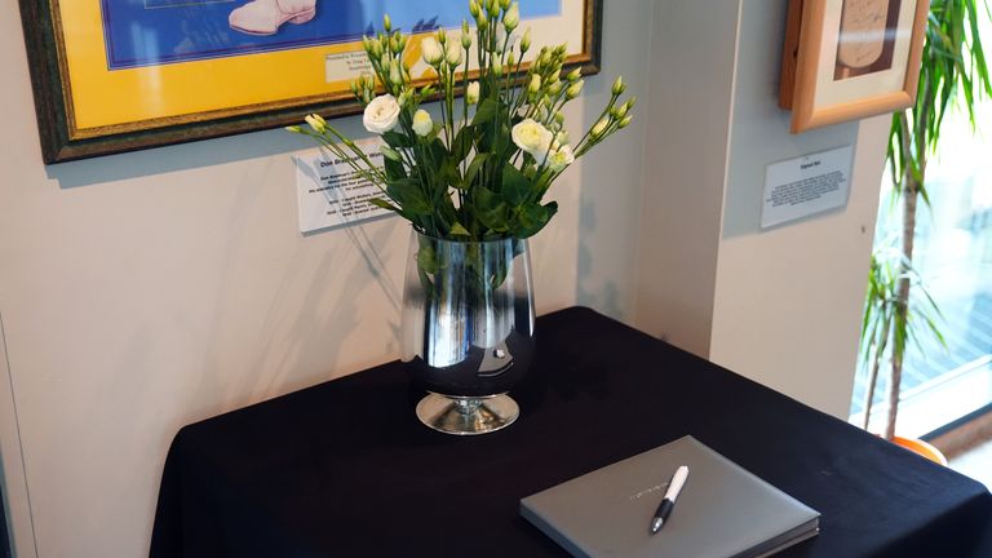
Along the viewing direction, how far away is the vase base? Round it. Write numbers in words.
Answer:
eight feet
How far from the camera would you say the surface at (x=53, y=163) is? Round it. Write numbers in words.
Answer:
seven feet
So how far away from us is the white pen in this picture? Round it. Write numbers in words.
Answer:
seven feet
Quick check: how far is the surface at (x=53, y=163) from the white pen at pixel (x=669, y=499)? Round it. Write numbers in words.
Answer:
three feet
